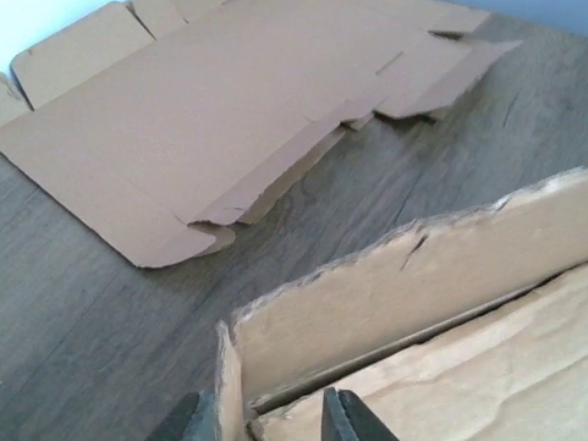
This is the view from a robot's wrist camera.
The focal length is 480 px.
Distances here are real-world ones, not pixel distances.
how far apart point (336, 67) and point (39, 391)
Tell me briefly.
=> Point (336, 67) and point (39, 391) sit about 46.4 centimeters from each other.
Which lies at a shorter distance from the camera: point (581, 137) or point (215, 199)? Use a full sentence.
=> Looking at point (581, 137) and point (215, 199), the camera sits closer to point (215, 199).
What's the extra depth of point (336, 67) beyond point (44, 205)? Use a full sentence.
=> The difference in camera distance, point (336, 67) minus point (44, 205), is 14.4 centimeters.
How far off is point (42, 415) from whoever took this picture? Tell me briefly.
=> The depth at point (42, 415) is 32.0 centimeters.
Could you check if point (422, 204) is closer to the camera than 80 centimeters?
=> Yes
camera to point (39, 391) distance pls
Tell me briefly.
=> The range from the camera to point (39, 391) is 33.0 centimeters.
